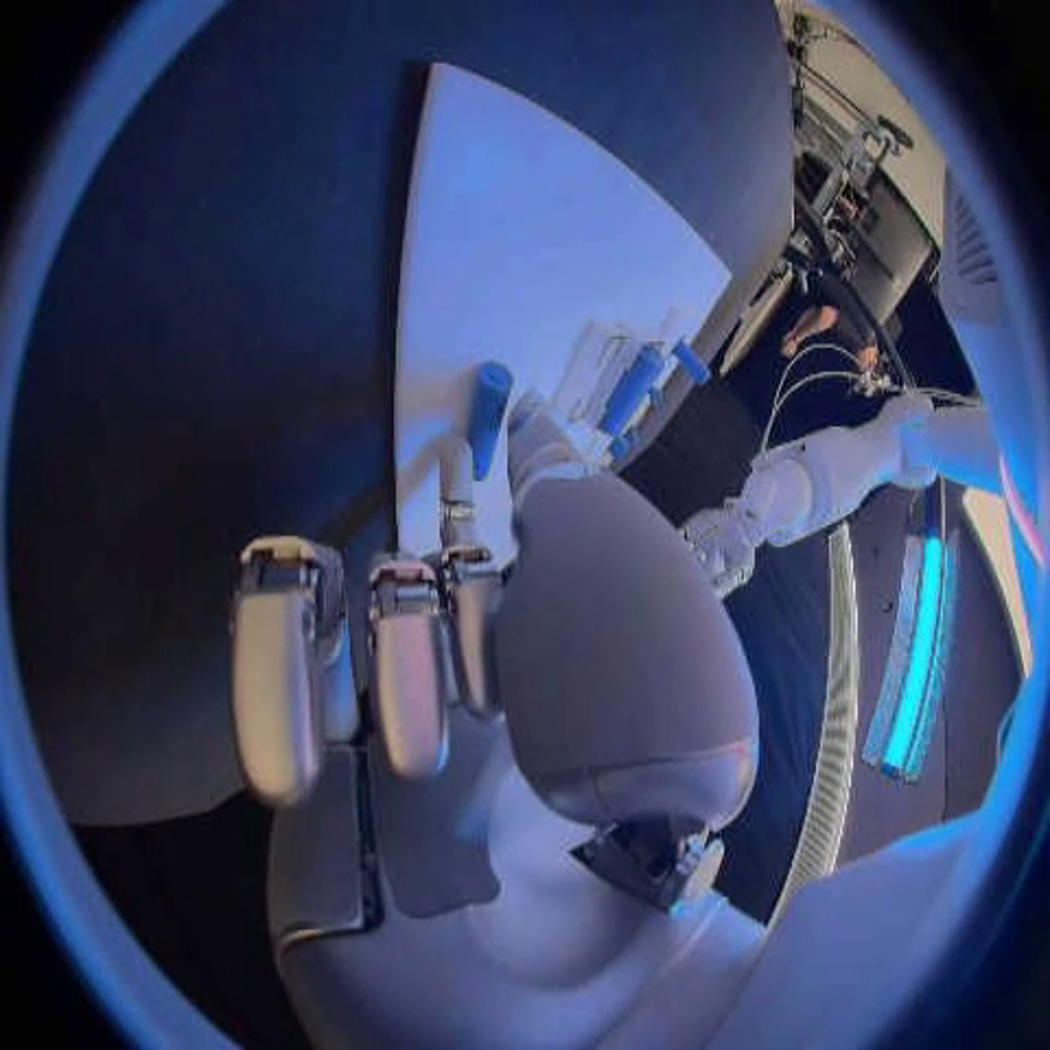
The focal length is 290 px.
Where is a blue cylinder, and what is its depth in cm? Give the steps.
Location: (633, 388)
Edge pixels: (604, 430), (658, 350)
Size in pixels = sqrt((658 - 604)^2 + (430 - 350)^2) = 97 px
Real size ≈ 6.2 cm
Depth = focal length * real size / size in pixels = 290 * 6.2 / 97 = 18.5 cm
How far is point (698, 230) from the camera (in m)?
0.145
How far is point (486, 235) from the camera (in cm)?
7.6
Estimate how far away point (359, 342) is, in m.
0.075
